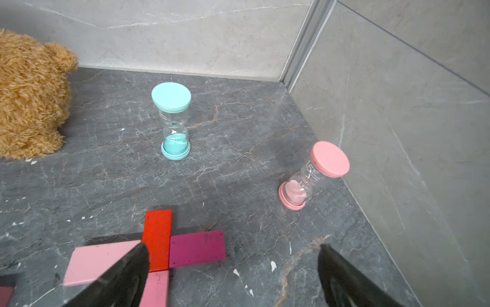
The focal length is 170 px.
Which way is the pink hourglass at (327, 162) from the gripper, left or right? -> Easy: right.
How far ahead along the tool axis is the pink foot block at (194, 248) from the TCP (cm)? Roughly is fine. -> About 6 cm along the axis.
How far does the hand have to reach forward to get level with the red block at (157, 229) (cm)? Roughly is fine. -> Around 7 cm forward.
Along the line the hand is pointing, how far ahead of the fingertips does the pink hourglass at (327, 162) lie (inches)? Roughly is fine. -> 4 in in the pointing direction.
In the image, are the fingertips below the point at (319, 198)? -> Yes.
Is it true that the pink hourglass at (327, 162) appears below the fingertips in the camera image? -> No.
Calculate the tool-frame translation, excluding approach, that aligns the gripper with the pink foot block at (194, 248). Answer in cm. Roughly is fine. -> It's 5 cm left and 9 cm down in the gripper's frame.
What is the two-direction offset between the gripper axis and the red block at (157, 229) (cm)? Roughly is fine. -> Aligning the claw with the red block at (157, 229) in the gripper's own frame takes 9 cm left and 7 cm down.
